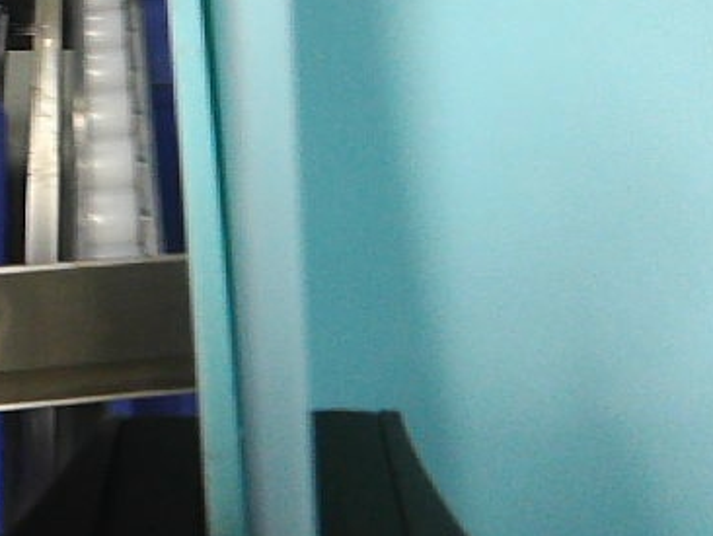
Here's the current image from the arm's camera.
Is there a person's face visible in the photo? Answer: No, there is no face visible in the photo.
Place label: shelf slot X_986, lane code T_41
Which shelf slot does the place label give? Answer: The label gives shelf slot X_986.
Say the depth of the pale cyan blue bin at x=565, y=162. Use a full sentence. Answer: The scene depth at the pale cyan blue bin at x=565, y=162 is 20.4cm.
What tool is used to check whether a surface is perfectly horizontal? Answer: A spirit level
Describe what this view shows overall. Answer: A smooth, pale cyan surface with a raised edge fills most of the view, seen up close and a little blurry. To its left are metal bars and a row of whitish rollers with dark blue behind them. Dark gripper-like shapes poke in at the bottom.
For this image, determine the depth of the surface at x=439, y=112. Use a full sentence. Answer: The estimated depth of the surface at x=439, y=112 from the camera is 19.9cm.
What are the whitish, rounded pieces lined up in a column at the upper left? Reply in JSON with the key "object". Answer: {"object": "rollers"}
